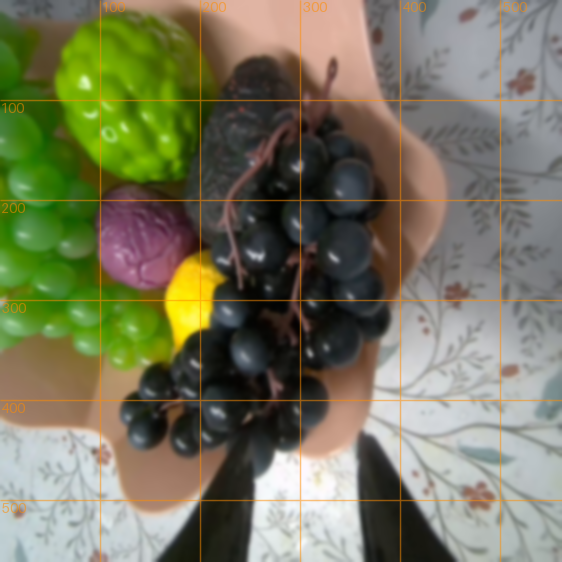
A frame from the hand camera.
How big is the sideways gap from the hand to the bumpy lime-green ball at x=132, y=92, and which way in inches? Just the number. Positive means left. 2.8
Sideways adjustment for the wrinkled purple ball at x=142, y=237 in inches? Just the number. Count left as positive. 3.1
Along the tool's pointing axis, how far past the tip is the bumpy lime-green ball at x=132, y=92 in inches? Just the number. 3.4
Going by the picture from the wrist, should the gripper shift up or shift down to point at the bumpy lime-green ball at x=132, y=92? up
